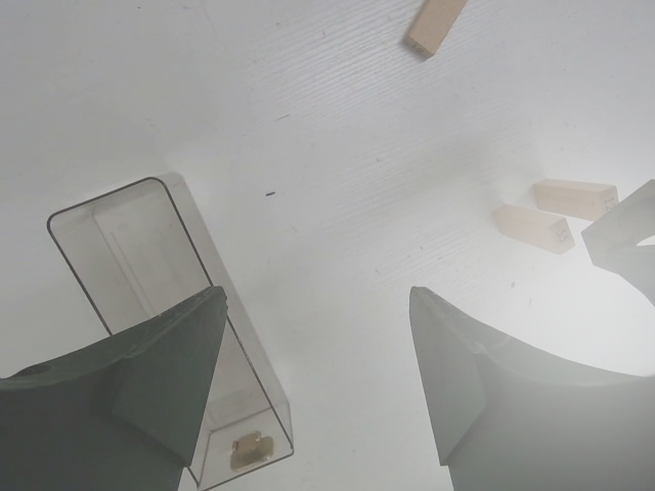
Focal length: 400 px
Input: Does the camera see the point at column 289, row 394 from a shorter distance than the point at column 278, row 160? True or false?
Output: false
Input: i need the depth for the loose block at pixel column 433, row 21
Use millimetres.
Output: Estimated at 291 mm.
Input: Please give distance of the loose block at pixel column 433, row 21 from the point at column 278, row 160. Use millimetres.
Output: About 153 mm apart.
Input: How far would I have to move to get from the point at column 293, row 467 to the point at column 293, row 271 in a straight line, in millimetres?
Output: Roughly 197 mm in a straight line.
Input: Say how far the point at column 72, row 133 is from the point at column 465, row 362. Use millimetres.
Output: Approximately 314 mm.
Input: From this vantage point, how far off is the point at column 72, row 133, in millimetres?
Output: It's about 287 mm away.
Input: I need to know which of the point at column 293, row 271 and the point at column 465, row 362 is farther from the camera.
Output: The point at column 293, row 271 is further.
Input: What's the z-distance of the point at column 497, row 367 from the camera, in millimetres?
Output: 72 mm.
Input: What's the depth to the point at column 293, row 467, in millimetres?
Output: 382 mm or so.
